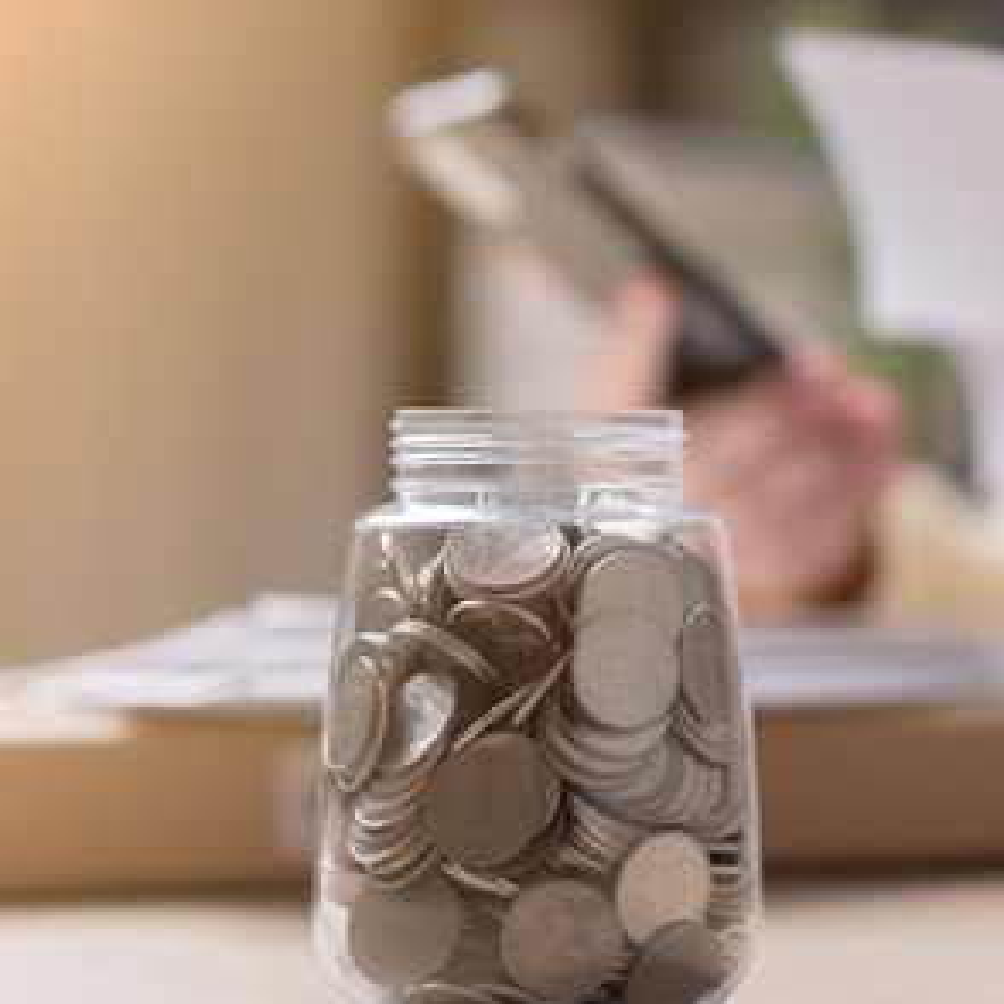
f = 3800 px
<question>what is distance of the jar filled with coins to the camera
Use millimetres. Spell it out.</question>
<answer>Six hundred thirty-three millimetres</answer>
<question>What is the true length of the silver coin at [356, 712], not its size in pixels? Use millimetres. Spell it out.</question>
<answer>Twenty-six millimetres</answer>
